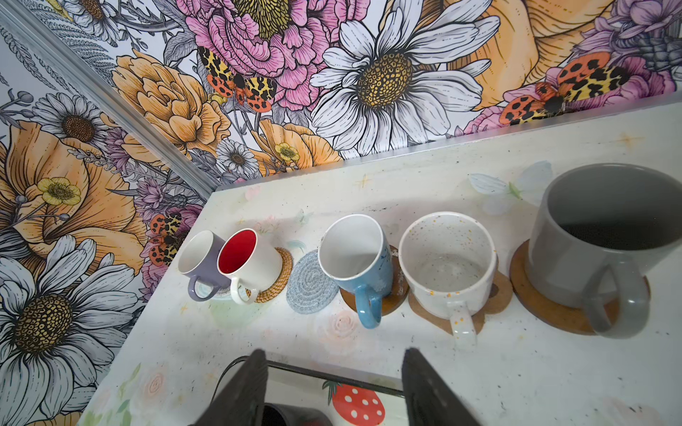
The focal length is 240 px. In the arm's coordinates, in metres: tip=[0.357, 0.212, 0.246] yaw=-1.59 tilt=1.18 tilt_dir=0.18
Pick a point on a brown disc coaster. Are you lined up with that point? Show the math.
Brown disc coaster: at (396, 296)
Where the gripper would land if lowered vertically: (422, 402)
Offset right in the picture ≈ -0.009 m
Offset up in the picture ≈ 0.113 m
Picture right, in the arm's axes = (cos(yaw), sin(yaw)) = (cos(-1.59), sin(-1.59)) = (-0.019, -1.000)
Picture up, in the arm's axes = (-sin(yaw), cos(yaw)) = (1.000, -0.019)
Move = offset right · picture right + offset up · picture up = -0.009 · (-0.019, -1.000) + 0.113 · (1.000, -0.019) = (0.113, 0.007) m
New position = tip + move = (0.357, 0.212) + (0.113, 0.007) = (0.470, 0.219) m
Length of the move = √(0.113² + 0.007²) = 0.113 m
Lined up (within 0.02 m)? 0.113 ≥ 0.02, so no
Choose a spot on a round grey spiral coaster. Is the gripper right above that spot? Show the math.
Round grey spiral coaster: at (311, 287)
Where the gripper would land if lowered vertically: (422, 402)
Offset right in the picture ≈ -0.148 m
Offset up in the picture ≈ 0.153 m
Picture right, in the arm's axes = (cos(yaw), sin(yaw)) = (cos(-1.59), sin(-1.59)) = (-0.019, -1.000)
Picture up, in the arm's axes = (-sin(yaw), cos(yaw)) = (1.000, -0.019)
Move = offset right · picture right + offset up · picture up = -0.148 · (-0.019, -1.000) + 0.153 · (1.000, -0.019) = (0.156, 0.145) m
New position = tip + move = (0.357, 0.212) + (0.156, 0.145) = (0.513, 0.357) m
Length of the move = √(0.156² + 0.145²) = 0.213 m
Lined up (within 0.02 m)? 0.213 ≥ 0.02, so no
